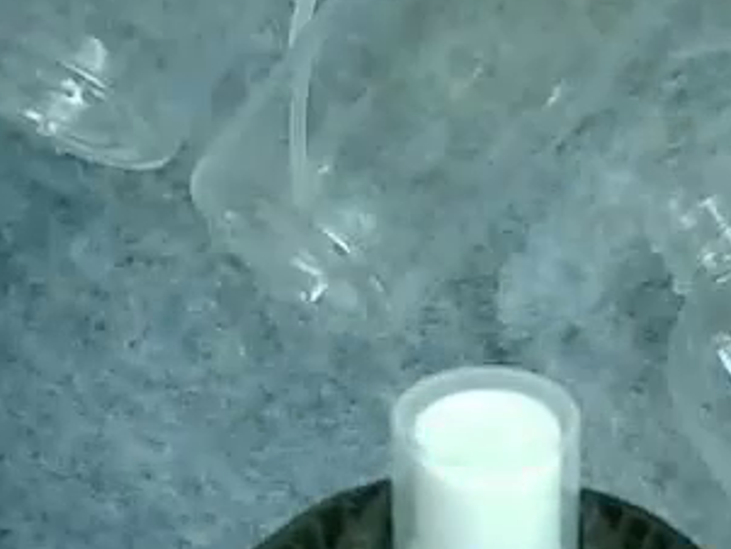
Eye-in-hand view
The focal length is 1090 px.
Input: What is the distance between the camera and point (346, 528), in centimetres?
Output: Somewhere near 11.7 cm.
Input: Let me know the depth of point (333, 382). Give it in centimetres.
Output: Approximately 21.3 cm.
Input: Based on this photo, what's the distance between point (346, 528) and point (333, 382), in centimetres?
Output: My estimate is 9.7 cm.
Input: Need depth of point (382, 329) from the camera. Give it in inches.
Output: The depth is 8.2 in.
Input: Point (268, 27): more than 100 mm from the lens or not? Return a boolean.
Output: True
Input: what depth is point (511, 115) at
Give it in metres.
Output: Depth: 0.198 m.
